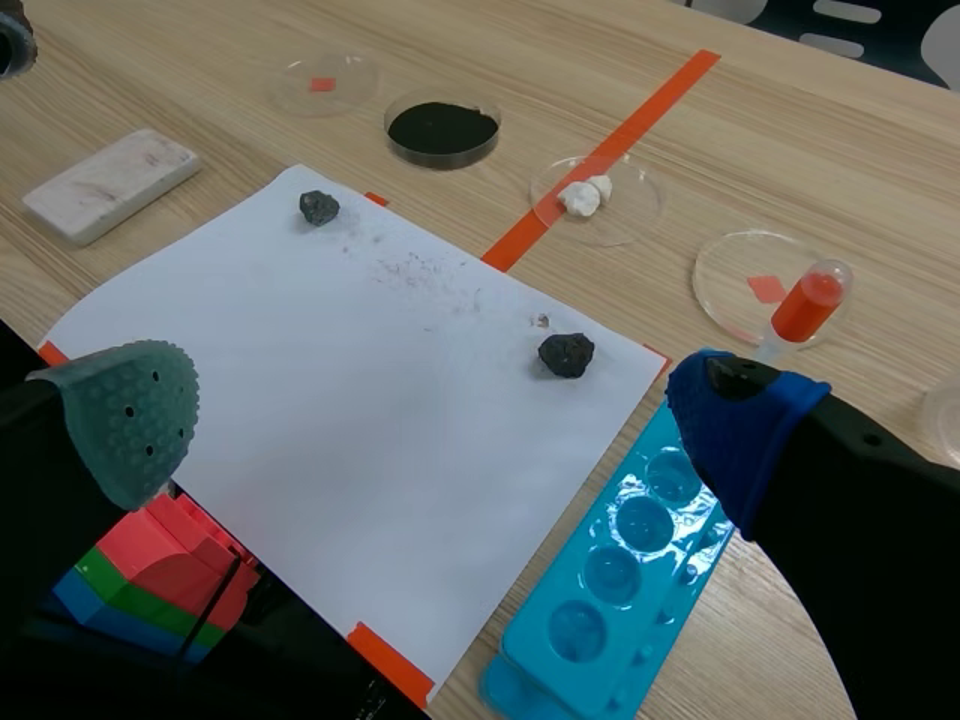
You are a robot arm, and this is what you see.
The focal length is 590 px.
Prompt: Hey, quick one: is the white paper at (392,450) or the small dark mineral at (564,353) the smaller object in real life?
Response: The small dark mineral

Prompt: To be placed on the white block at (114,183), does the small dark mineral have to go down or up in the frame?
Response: Up

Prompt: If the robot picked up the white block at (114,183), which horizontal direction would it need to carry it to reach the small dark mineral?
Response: Right

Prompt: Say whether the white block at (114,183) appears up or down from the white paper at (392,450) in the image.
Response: Up

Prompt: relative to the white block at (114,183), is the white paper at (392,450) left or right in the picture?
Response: Right

